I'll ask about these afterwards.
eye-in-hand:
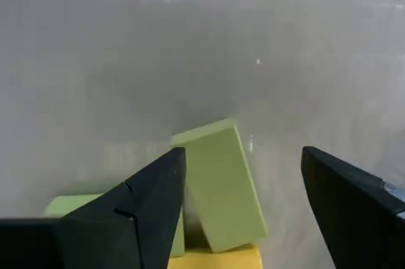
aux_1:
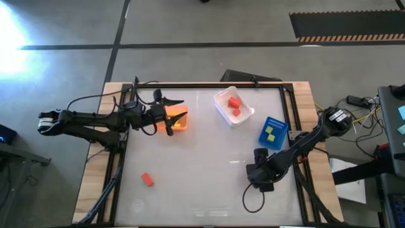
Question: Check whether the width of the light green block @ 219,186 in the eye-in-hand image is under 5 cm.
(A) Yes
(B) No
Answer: A

